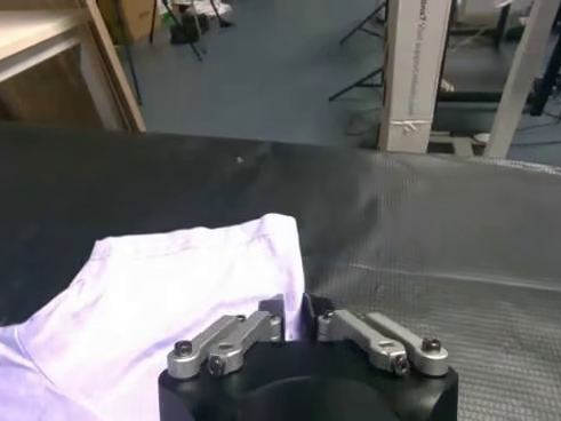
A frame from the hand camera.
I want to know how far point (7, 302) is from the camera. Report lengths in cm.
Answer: 24.2 cm
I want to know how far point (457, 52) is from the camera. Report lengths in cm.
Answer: 259.3 cm
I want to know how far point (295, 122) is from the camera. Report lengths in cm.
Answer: 202.6 cm
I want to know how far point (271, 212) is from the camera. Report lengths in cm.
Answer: 28.8 cm
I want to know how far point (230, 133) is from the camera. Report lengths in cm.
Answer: 199.4 cm
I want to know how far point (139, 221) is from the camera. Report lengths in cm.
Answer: 29.1 cm
